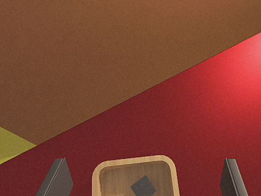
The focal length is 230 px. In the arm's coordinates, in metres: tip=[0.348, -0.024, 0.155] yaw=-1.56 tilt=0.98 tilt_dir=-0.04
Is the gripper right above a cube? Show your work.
Cube: pixel (143, 187)
Going straight down, the gripper lands at: (144, 190)
Error right in the picture: about -0.003 m
Error up in the picture: about 0.004 m
Picture right, in the arm's axes = (cos(yaw), sin(yaw)) = (cos(-1.56), sin(-1.56)) = (0.011, -1.000)
Picture up, in the arm's axes = (-sin(yaw), cos(yaw)) = (1.000, 0.011)
Move = error right * picture right + error up * picture up = -0.003 * (0.011, -1.000) + 0.004 * (1.000, 0.011) = (0.004, 0.003) m
Goal = tip + move = (0.348, -0.024) + (0.004, 0.003) = (0.352, -0.021) m
Length of the move = sqrt(0.004^2 + 0.003^2) = 0.005 m
Lined up (within 0.02 m)? 0.005 < 0.02, so yes
